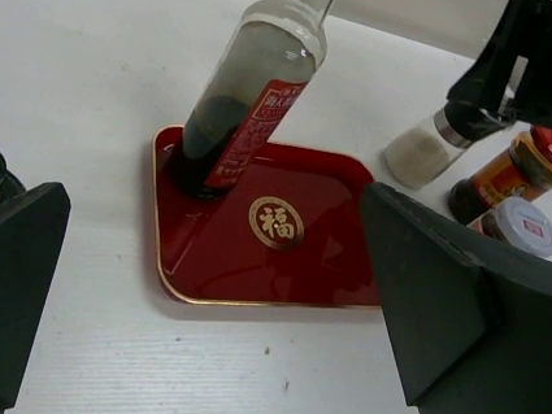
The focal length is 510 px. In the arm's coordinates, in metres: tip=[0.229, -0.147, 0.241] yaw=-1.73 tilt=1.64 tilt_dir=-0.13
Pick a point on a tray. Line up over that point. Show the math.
Tray: pixel (329, 222)
Spot straight below the gripper: (63, 410)
Error right in the picture ≈ 0.209 m
Error up in the picture ≈ 0.187 m
Picture right, in the arm's axes = (cos(yaw), sin(yaw)) = (cos(-1.73), sin(-1.73)) = (-0.159, -0.987)
Picture up, in the arm's axes = (-sin(yaw), cos(yaw)) = (0.987, -0.159)
Move = error right × picture right + error up × picture up = 0.209 × (-0.159, -0.987) + 0.187 × (0.987, -0.159) = (0.151, -0.236) m
Target = tip + move = (0.229, -0.147) + (0.151, -0.236) = (0.380, -0.383) m
Length of the move = √(0.151² + (-0.236)²) = 0.280 m
Lined up before moving (within 0.02 m)? 0.280 ≥ 0.02, so no
